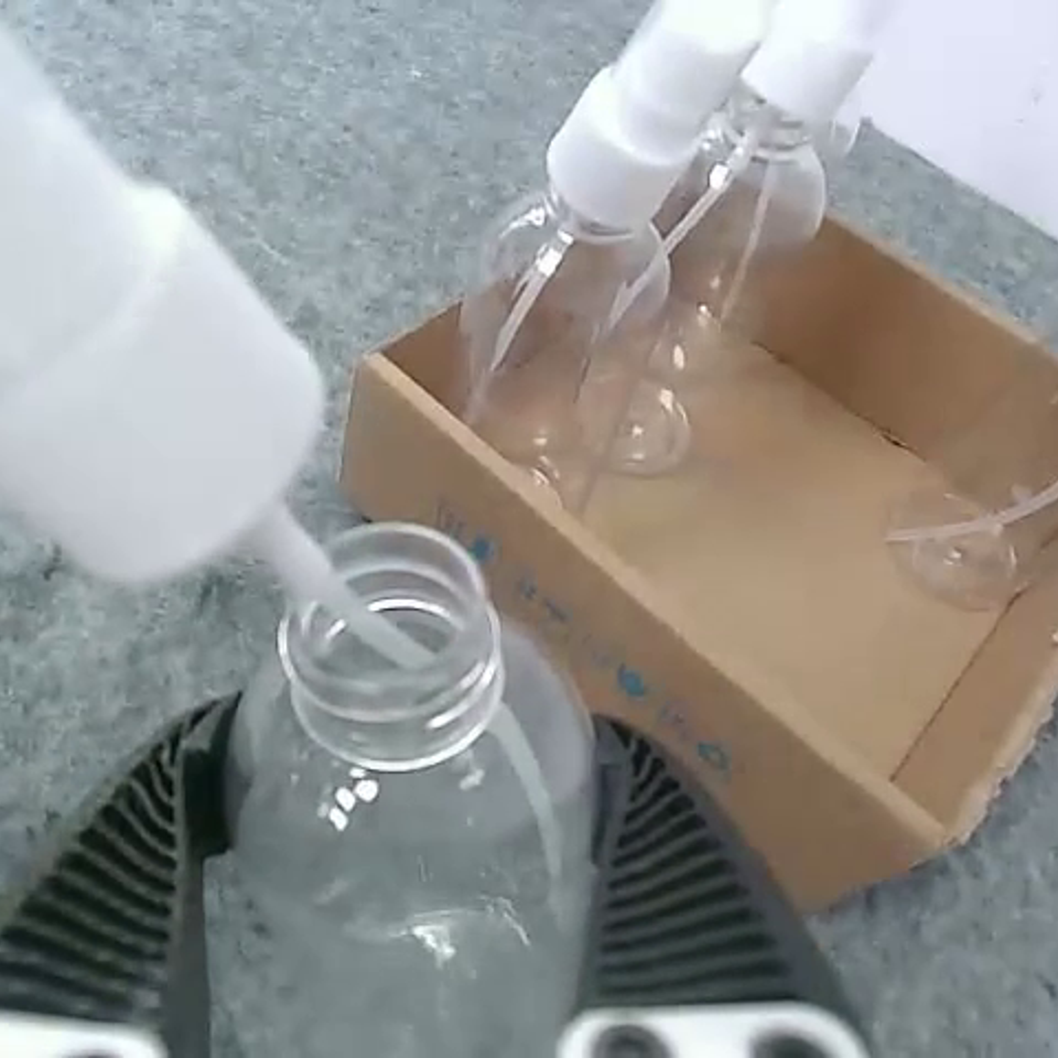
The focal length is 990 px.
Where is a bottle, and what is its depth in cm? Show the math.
Pixel: (411, 803)
Endpoints: (228, 791), (591, 791)
Span in pixels = 591 - 228 = 363 px
Actual span ≈ 4.0 cm
Distance from the camera = focal length · actual span / span in pixels = 990 · 4.0 / 363 = 10.9 cm
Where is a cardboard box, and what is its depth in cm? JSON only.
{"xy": [726, 607], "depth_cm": 27.4}
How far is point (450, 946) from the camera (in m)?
0.11
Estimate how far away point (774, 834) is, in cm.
21.0
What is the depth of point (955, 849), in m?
0.24
